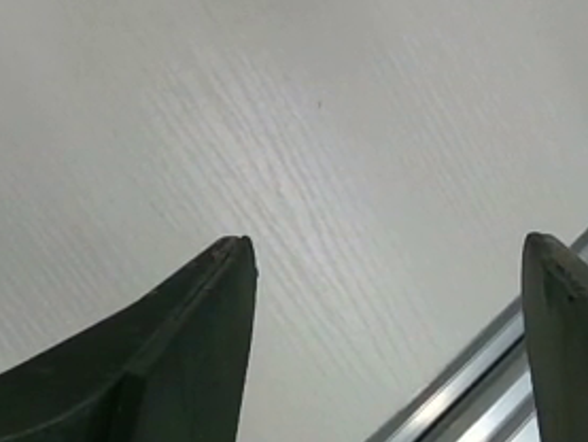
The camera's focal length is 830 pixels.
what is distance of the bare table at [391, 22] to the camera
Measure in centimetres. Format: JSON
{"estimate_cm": 36.8}
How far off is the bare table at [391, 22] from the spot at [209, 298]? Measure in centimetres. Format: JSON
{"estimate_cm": 27.9}
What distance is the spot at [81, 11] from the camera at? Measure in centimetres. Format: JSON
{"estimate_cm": 31.5}
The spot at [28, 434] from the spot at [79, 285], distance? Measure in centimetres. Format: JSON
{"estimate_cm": 25.1}
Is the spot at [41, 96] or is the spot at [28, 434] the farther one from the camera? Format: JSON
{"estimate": "spot at [41, 96]"}
